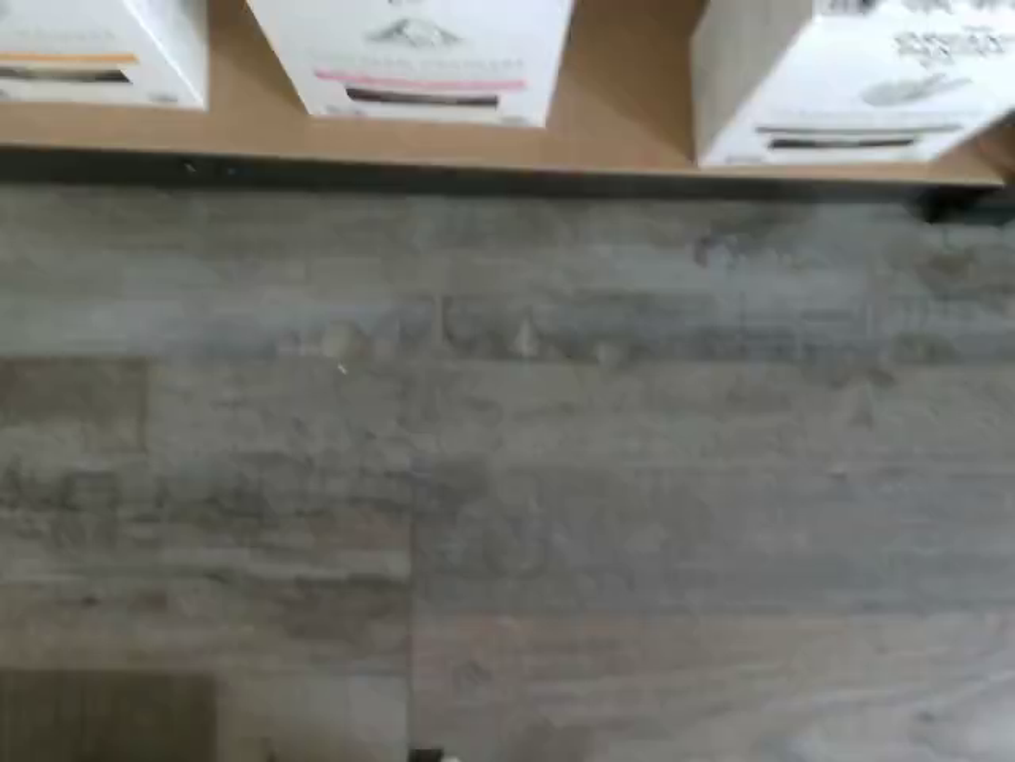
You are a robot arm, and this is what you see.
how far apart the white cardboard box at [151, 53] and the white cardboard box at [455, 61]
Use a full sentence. From the white cardboard box at [151, 53] to the white cardboard box at [455, 61] it is 134 mm.
